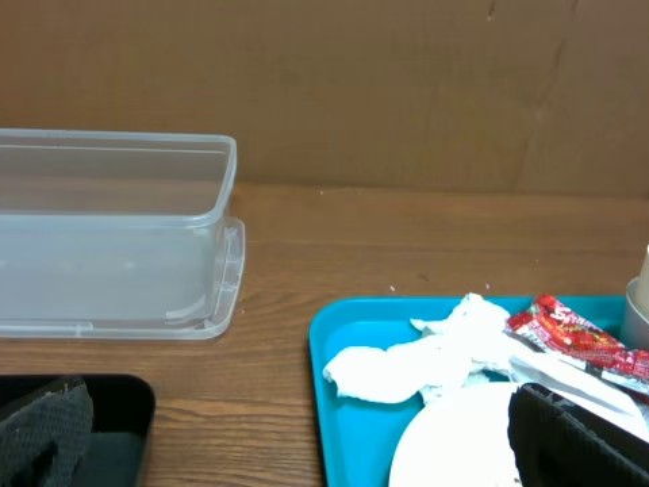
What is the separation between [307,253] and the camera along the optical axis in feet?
1.51

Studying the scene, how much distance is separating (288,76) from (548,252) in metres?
0.37

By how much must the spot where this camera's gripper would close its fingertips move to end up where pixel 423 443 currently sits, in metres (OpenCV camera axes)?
(0.063, 0.082, 0.162)

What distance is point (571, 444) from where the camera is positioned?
0.08 m

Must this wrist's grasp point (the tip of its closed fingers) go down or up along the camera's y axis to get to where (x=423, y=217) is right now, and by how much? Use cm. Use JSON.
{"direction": "up", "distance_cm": 6.7}

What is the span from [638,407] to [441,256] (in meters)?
0.22

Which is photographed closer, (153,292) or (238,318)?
(153,292)

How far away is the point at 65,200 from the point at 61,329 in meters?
0.19

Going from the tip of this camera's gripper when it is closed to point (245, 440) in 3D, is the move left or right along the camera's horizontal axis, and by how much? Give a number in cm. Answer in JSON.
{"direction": "left", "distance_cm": 4.4}

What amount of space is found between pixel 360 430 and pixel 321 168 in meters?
0.39

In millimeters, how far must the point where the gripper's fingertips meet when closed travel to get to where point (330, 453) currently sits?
179

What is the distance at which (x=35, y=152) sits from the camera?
426 mm

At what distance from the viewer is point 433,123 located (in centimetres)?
58.1

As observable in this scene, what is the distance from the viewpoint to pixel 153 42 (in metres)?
0.50

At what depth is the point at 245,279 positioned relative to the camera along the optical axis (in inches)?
16.25

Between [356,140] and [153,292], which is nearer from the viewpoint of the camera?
[153,292]

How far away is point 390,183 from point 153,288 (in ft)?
1.27

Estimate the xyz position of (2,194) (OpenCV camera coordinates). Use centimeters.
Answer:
(-34.6, -5.3, 45.1)

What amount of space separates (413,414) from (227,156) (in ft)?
0.95

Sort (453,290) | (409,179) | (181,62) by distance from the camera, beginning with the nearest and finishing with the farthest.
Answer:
(453,290)
(181,62)
(409,179)

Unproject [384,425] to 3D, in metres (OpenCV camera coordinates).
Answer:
(0.038, 0.117, 0.284)

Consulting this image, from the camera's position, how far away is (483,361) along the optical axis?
12.02 inches

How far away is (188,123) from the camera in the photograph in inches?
21.87

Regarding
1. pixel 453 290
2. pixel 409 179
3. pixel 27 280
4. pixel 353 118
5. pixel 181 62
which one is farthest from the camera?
pixel 409 179

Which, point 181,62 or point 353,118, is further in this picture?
point 353,118

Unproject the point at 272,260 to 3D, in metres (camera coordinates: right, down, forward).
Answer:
(-0.053, 0.017, 0.444)

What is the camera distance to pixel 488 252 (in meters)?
0.49
